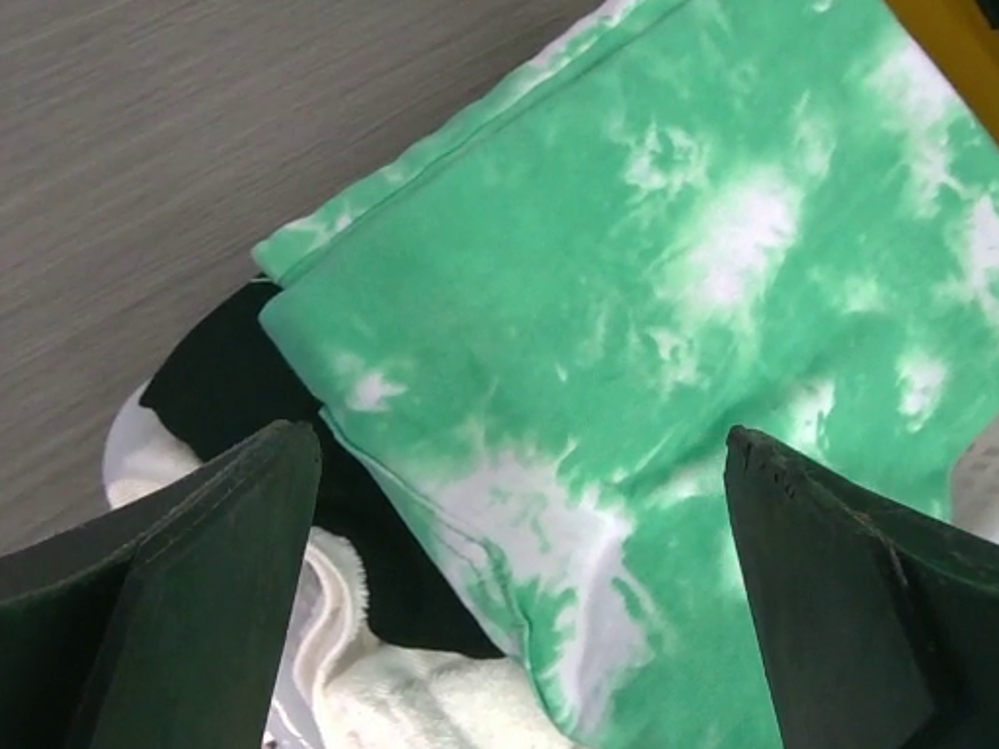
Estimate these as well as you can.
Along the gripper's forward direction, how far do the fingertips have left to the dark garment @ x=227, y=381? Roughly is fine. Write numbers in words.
Seven centimetres.
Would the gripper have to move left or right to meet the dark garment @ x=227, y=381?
Left.
